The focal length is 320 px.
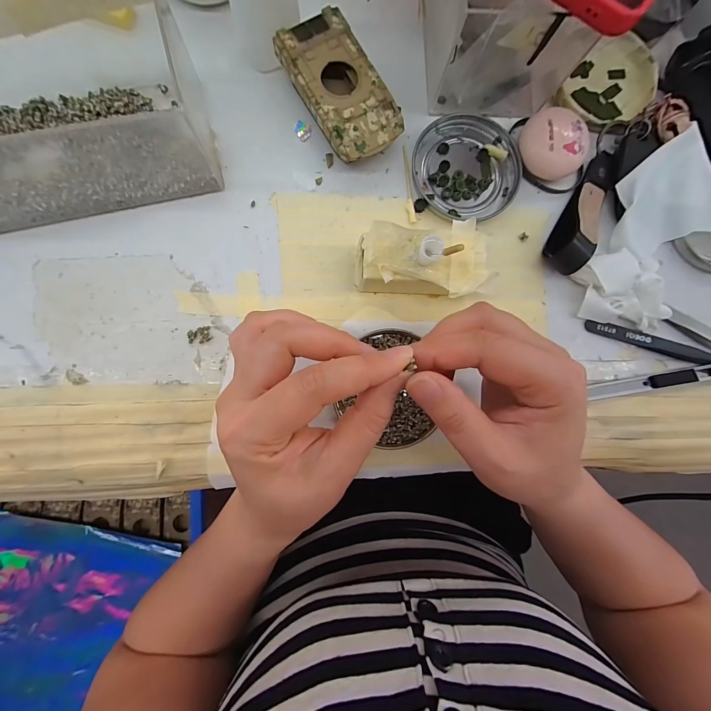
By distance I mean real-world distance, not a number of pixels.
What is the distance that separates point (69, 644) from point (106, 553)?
0.129 metres

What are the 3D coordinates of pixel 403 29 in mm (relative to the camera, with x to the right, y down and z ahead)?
(37, -251, 247)

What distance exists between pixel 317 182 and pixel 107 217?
5.82 inches

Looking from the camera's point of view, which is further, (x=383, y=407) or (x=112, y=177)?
(x=112, y=177)

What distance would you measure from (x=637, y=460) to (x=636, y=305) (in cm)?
11.5

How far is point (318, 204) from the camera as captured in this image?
0.763 ft

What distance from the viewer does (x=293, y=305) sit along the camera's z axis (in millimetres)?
226

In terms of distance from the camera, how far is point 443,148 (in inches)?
9.49

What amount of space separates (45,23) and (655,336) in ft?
1.429

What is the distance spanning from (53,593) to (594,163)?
80.7 cm

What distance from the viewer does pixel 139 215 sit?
0.735 feet

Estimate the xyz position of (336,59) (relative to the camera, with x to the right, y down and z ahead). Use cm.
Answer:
(-1.3, -19.9, 21.6)

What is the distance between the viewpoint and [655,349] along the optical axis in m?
0.240

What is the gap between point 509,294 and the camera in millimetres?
242

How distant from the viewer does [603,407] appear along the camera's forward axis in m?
0.235

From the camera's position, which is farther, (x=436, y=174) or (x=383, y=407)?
(x=436, y=174)

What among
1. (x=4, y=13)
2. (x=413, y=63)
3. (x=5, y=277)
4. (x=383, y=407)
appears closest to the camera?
(x=383, y=407)

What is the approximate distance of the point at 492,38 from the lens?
188mm

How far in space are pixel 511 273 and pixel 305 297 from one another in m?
0.155

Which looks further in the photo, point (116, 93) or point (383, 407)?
point (116, 93)

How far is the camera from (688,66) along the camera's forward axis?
0.250 metres

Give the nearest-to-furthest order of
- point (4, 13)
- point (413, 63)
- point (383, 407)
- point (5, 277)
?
point (383, 407)
point (4, 13)
point (5, 277)
point (413, 63)

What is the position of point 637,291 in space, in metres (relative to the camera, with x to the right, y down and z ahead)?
(0.204, -0.046, 0.232)
